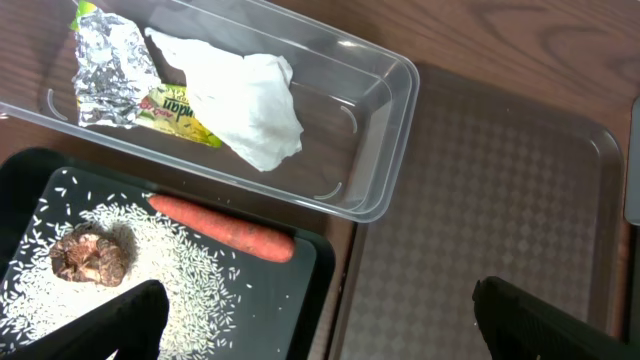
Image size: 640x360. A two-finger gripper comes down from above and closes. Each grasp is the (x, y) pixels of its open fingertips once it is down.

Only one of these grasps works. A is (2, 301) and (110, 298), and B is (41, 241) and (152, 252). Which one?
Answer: B

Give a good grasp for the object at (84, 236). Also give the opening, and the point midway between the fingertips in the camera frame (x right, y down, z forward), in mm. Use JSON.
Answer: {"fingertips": [[88, 293], [107, 219]], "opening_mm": 63, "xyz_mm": [-193, 65, 276]}

